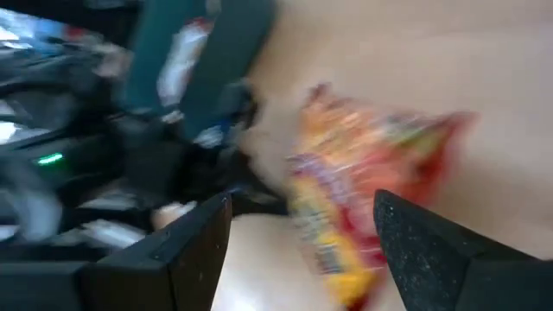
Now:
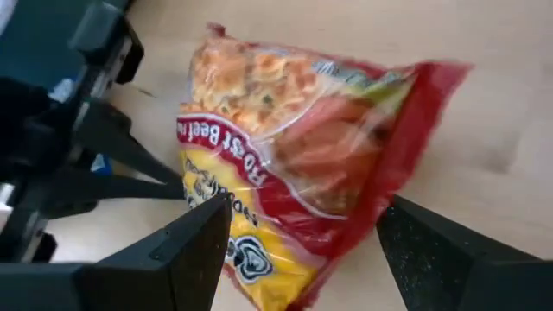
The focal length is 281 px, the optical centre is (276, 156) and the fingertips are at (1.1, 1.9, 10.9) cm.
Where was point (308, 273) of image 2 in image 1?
[368, 274]
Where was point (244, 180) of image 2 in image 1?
[331, 201]
